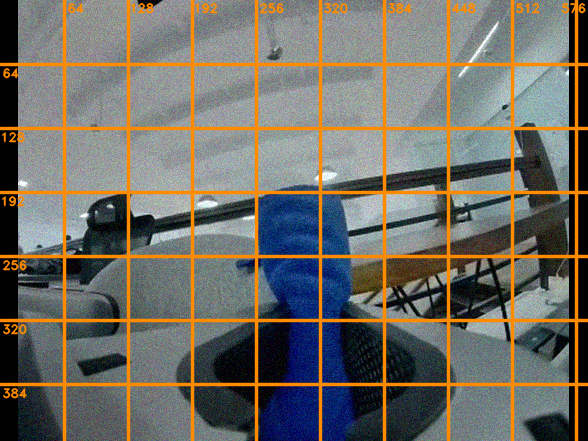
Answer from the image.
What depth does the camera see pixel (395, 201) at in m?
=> about 3.80 meters
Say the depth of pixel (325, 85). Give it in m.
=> about 3.12 meters
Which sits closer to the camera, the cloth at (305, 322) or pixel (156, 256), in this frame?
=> the cloth at (305, 322)
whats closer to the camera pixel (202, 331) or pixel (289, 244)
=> pixel (202, 331)
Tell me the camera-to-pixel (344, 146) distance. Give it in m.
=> about 5.04 meters
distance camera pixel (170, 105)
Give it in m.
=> about 3.05 meters
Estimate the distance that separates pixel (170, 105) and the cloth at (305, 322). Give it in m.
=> about 4.39 meters
